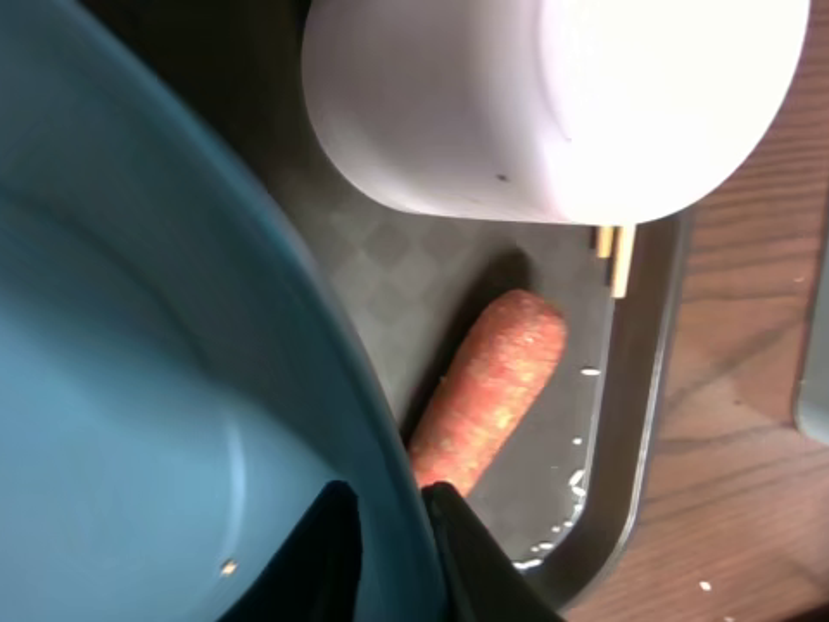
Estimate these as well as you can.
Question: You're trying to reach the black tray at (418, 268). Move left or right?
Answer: Right.

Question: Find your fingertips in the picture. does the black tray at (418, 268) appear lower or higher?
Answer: Higher.

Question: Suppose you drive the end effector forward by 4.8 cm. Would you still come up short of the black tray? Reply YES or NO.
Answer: YES.

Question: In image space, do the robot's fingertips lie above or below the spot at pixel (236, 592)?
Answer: Above.

